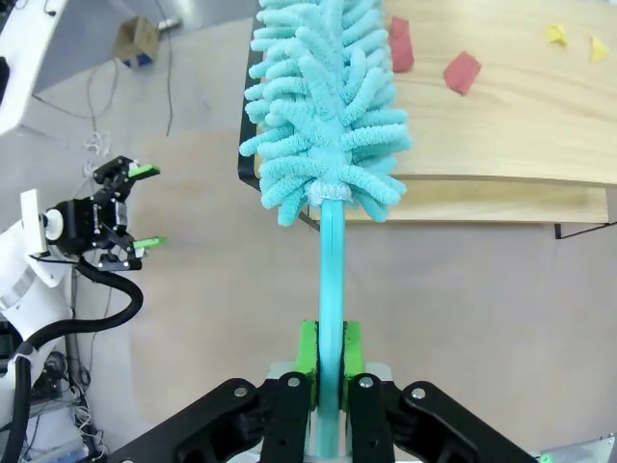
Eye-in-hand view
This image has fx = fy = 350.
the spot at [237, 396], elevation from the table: 0.123 m
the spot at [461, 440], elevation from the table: 0.128 m
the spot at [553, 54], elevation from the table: 0.000 m
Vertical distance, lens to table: 0.218 m
